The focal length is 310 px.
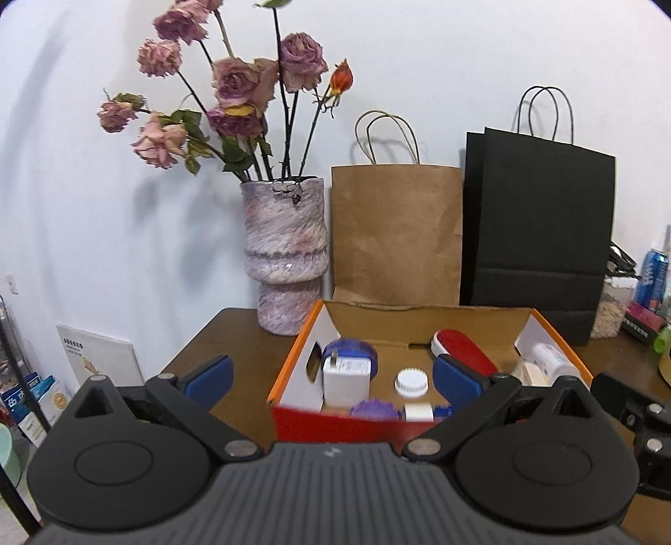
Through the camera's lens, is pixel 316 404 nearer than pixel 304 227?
Yes

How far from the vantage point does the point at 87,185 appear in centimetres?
57.7

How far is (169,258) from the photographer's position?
1.996 feet

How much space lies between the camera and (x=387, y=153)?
48.3cm

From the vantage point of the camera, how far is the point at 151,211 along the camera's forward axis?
1.895ft

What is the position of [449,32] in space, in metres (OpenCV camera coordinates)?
(0.199, -0.427, 0.385)

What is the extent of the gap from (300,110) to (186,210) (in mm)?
295

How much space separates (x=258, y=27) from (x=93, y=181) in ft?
1.722

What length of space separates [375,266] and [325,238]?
0.291ft

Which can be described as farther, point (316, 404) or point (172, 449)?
point (316, 404)

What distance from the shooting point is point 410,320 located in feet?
1.448

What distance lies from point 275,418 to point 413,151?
0.440 meters

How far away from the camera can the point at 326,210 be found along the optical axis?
51.4cm

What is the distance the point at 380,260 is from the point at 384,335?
0.114 metres

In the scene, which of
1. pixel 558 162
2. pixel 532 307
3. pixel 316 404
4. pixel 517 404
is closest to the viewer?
pixel 517 404

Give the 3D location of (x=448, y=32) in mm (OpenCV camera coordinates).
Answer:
(198, -426, 385)

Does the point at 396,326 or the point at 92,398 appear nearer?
the point at 92,398

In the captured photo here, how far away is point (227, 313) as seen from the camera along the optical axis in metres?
0.562

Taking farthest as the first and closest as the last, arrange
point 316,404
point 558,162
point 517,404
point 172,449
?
point 558,162 > point 316,404 > point 517,404 > point 172,449

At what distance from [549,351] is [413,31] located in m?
0.529

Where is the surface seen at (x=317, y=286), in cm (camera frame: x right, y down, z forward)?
(-2.7, 1.0, 50.1)

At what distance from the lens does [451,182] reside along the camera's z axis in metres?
0.429

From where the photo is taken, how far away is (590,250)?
1.205ft
